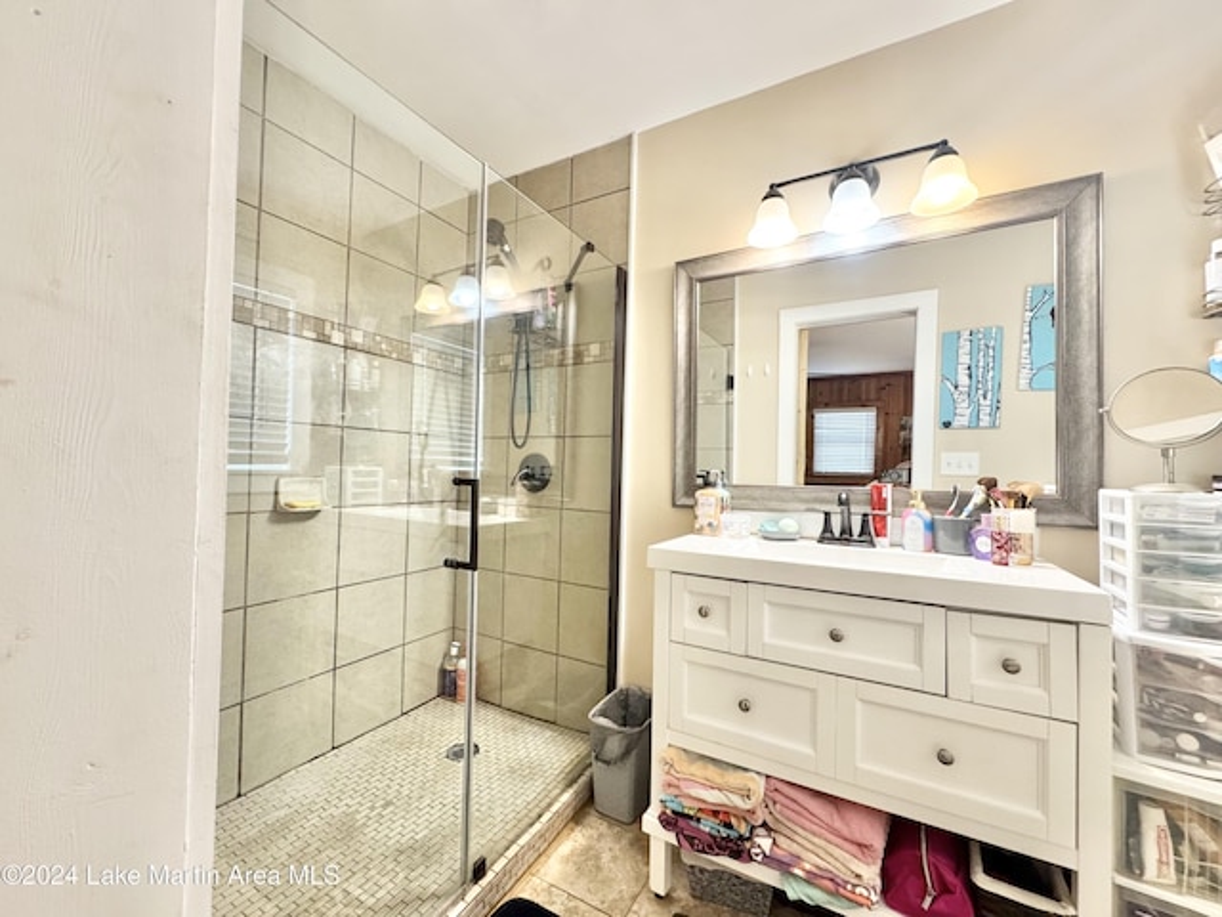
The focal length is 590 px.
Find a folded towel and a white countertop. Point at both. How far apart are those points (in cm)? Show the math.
Folded towel: at (831, 818), depth ≈ 120.6 cm
White countertop: at (890, 574), depth ≈ 115.2 cm
Offset across the image ≈ 51.7 cm
Depth offset = 120.6 − 115.2 = 5.4 cm
Total distance = √(offset across the image² + depth offset²) = √(51.7² + 5.4²) = 52.0 cm
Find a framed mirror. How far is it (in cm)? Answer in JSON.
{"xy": [936, 310], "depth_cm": 147.2}
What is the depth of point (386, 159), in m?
1.723
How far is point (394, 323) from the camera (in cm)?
181.6
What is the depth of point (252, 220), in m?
1.504
